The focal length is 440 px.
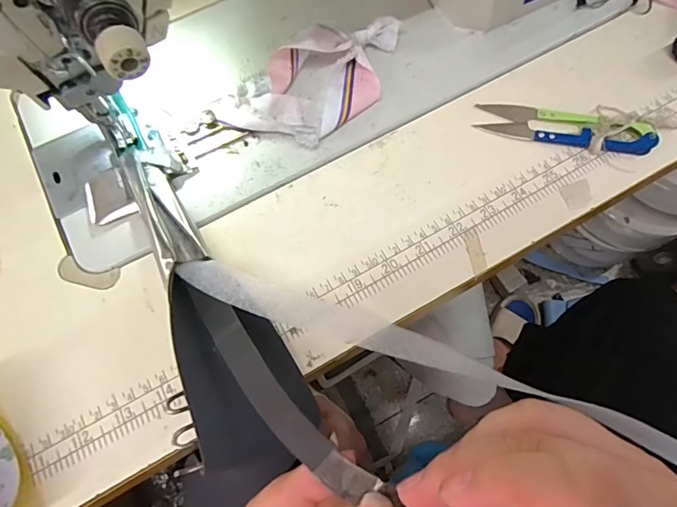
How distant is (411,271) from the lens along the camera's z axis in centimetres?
28.4

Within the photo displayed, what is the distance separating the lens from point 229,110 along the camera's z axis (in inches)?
12.53

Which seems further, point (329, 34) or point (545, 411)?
point (329, 34)

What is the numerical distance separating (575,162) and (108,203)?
1.064ft

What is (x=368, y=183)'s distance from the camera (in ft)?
1.006

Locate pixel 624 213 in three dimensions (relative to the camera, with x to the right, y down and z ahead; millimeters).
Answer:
(526, -73, 795)

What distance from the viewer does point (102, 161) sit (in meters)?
0.319

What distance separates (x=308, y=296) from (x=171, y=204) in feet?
0.361

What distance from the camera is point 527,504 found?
0.126m

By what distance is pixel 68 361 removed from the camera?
27.1 cm

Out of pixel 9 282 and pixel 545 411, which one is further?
pixel 9 282

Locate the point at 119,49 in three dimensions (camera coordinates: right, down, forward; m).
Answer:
(-0.091, -0.085, 0.186)

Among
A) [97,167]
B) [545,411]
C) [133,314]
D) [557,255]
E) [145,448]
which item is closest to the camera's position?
[545,411]

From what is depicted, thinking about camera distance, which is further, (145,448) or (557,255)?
(557,255)

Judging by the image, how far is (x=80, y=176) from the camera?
0.317 meters

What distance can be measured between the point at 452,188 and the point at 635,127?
13.5 cm

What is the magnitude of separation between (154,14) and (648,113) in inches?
13.12

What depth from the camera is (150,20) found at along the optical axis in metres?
0.247

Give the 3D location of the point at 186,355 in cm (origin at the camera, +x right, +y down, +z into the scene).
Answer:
(-7.6, 5.1, 22.3)

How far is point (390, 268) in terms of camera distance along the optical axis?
0.285 metres

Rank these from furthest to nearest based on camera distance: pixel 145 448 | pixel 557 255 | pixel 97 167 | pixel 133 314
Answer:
pixel 557 255, pixel 97 167, pixel 133 314, pixel 145 448

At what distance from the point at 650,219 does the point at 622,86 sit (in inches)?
22.79

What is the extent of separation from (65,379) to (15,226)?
11.6 cm
